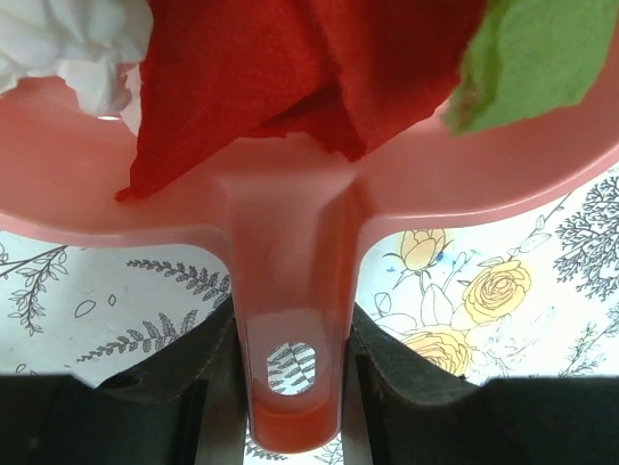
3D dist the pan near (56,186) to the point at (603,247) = 18.0 centimetres
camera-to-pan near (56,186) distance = 8.4 centimetres
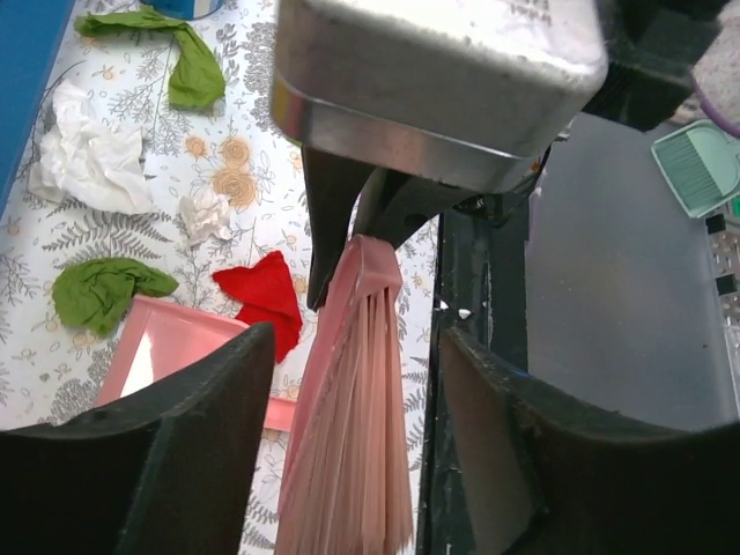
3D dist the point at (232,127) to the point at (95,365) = 26.7 centimetres
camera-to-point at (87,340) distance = 37.2 centimetres
